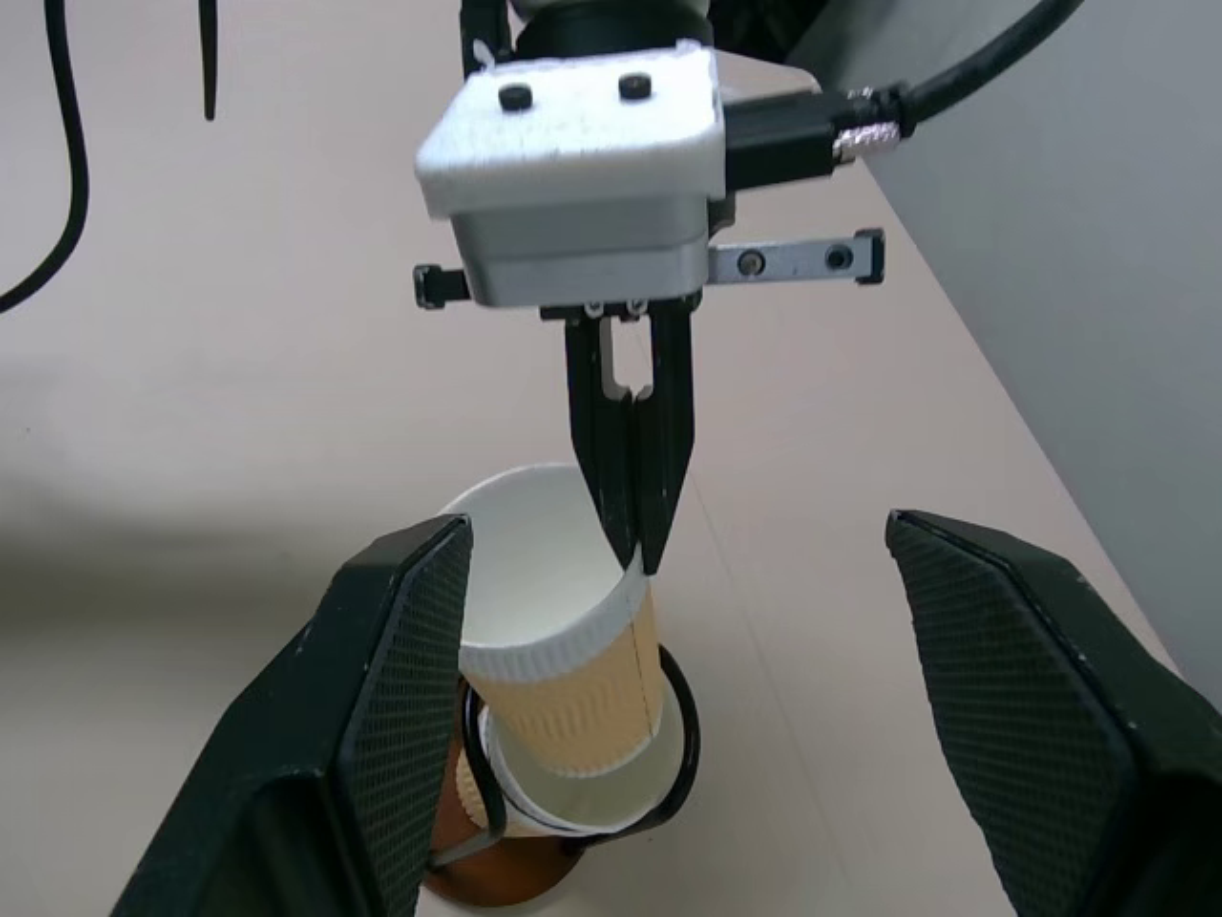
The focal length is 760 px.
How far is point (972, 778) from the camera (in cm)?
8.2
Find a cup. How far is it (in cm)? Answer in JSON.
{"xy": [558, 654], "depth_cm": 19.8}
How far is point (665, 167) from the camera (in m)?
0.106
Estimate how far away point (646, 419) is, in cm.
19.0
